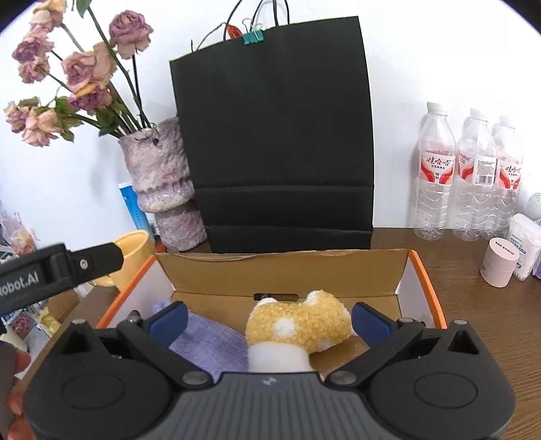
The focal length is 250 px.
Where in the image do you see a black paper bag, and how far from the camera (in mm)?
[277, 135], 277 mm

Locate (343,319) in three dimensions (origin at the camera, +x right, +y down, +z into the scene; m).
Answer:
(0.069, 0.071, 0.224)

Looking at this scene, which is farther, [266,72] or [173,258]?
[173,258]

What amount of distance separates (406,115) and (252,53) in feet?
0.827

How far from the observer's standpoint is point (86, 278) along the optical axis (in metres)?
0.104

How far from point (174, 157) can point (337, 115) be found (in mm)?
266

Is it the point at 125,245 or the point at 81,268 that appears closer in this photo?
the point at 81,268

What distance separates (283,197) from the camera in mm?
321

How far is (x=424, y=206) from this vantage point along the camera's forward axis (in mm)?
345

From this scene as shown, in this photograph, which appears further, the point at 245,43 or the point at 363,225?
the point at 363,225

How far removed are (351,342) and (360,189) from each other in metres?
0.173

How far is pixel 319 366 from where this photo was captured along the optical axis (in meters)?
0.231

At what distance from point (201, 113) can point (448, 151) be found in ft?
1.152

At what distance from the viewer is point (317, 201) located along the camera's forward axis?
0.307 meters

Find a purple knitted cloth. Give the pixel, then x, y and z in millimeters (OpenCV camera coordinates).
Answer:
(210, 342), at (-65, 105, 252)

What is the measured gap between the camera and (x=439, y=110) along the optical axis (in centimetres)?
26.0

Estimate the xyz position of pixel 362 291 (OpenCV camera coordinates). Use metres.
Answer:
(0.113, 0.057, 0.291)

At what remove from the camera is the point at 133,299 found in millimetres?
272

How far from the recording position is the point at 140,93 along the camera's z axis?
40.7 centimetres

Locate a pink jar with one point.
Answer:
(500, 261)
